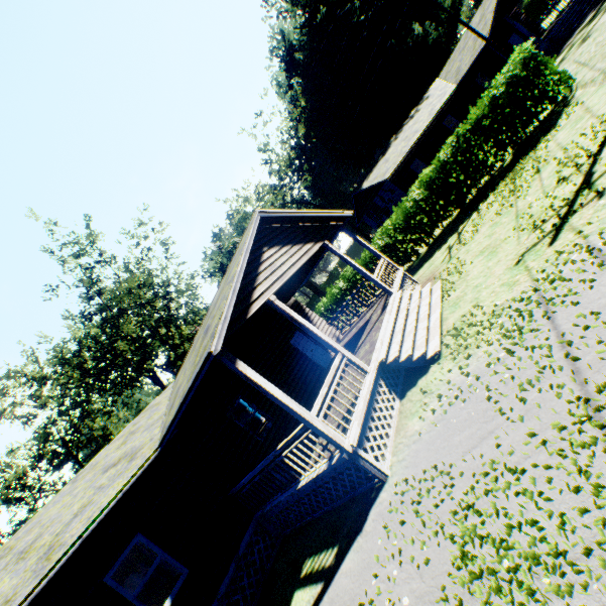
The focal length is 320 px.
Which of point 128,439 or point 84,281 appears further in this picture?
point 84,281

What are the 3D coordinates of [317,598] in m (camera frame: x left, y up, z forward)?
(-0.27, -5.72, 6.23)

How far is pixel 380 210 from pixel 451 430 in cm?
2971

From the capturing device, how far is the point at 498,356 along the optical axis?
613cm

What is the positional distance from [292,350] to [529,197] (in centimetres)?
1063

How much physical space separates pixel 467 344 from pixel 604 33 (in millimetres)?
17364

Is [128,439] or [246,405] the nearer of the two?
[128,439]

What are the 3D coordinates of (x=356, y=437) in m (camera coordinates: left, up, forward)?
(-1.14, -2.87, 6.89)

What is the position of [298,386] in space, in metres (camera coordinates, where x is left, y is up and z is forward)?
(0.18, -3.58, 13.81)

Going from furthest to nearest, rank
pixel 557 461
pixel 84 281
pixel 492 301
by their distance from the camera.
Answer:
pixel 84 281 → pixel 492 301 → pixel 557 461

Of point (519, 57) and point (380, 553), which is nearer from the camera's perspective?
point (380, 553)

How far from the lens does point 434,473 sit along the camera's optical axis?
5.60 m

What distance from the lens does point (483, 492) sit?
438 centimetres

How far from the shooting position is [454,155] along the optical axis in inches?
598

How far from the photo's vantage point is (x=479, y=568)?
3.74 m

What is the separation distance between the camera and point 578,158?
860 centimetres

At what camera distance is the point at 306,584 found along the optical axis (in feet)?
22.6

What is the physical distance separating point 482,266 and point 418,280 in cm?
556

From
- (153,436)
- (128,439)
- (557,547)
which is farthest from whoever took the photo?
(128,439)

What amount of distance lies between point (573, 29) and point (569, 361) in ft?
99.2

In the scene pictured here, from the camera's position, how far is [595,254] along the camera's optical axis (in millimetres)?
5588

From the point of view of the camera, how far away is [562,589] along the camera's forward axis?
293 cm

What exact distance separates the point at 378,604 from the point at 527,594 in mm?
2549
